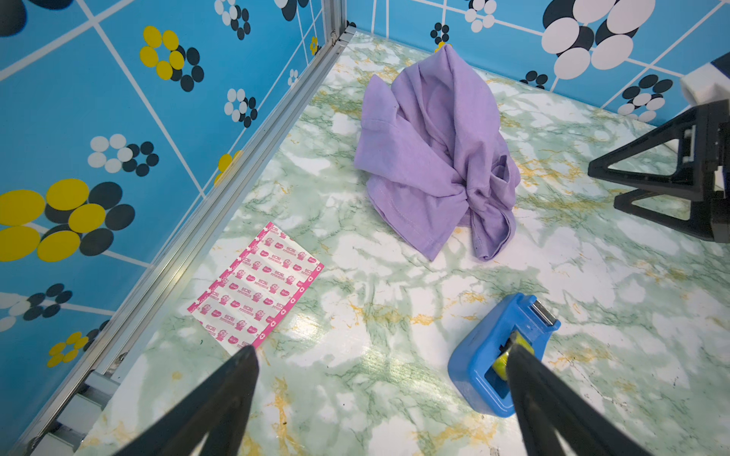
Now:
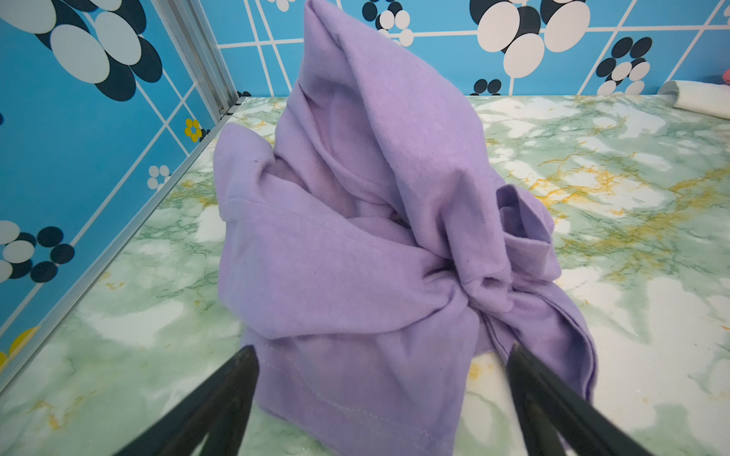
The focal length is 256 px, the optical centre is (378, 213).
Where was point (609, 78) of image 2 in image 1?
[631, 101]
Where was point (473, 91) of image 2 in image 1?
[524, 78]
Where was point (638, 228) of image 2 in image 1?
[573, 203]
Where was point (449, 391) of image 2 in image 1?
[446, 228]
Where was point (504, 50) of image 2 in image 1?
[558, 55]
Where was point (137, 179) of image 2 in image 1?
[284, 77]
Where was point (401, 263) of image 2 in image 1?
[445, 171]
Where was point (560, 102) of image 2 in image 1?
[581, 110]
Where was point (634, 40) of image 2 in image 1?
[659, 79]
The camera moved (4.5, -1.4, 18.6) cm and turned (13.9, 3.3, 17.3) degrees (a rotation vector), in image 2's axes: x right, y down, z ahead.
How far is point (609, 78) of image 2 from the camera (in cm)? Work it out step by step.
Match in image 1: (631, 101)
Lens distortion: small, but non-square pixels can throw off triangulation
Depth by eye ~ 39.5 cm
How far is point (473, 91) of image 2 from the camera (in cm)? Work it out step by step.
Match in image 1: (524, 78)
Lens distortion: small, but non-square pixels can throw off triangulation
Depth by eye ~ 41.5 cm
